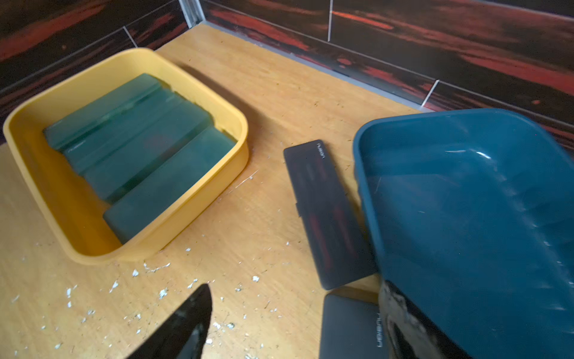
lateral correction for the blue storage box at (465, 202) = right
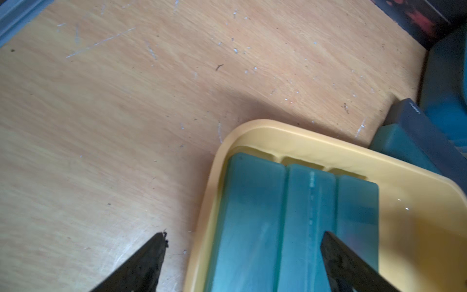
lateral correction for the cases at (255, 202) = right
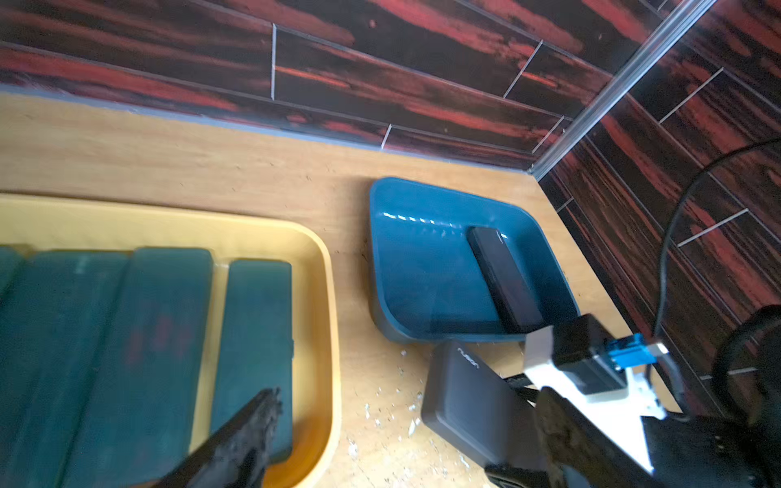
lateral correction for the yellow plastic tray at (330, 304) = left
